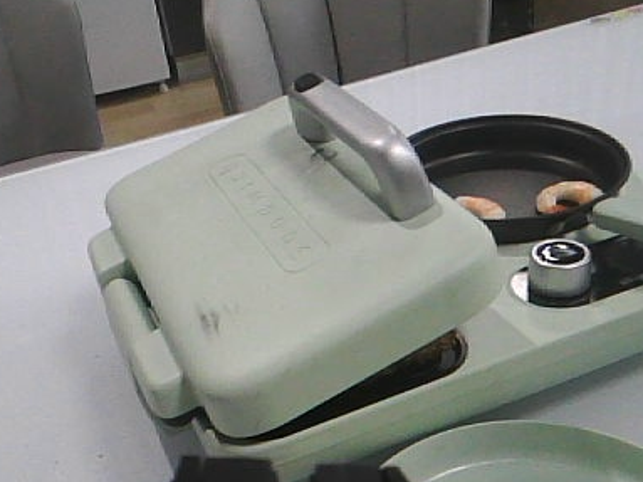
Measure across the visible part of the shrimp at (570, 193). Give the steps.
True size ≈ 4.1 cm
Opposite edges: (535, 205), (594, 185)
Apparent size = √((594 - 535)² + (205 - 185)²) = 62 px
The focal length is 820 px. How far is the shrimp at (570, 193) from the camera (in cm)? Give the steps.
Depth = focal length × true size / apparent size = 820 × 4.1 / 62 = 54.2 cm
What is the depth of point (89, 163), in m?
0.85
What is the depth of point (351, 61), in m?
1.42
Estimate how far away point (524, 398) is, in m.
0.48
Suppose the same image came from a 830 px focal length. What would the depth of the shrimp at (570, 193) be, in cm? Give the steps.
Depth = focal length × true size / apparent size = 830 × 4.1 / 62 = 54.9 cm
